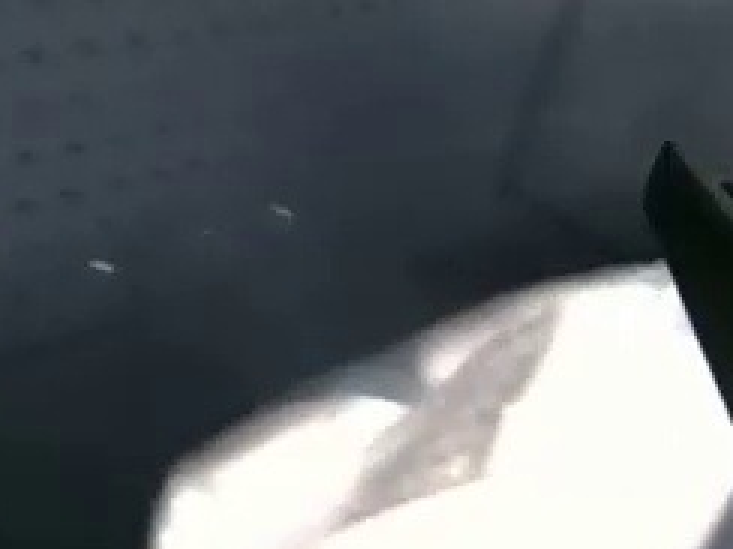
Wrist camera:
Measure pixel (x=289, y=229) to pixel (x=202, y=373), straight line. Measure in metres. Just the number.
0.138
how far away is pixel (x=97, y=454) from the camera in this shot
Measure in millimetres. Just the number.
448
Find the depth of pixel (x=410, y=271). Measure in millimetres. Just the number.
640
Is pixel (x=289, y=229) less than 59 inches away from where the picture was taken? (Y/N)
Y
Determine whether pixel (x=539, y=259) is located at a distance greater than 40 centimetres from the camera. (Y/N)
Y
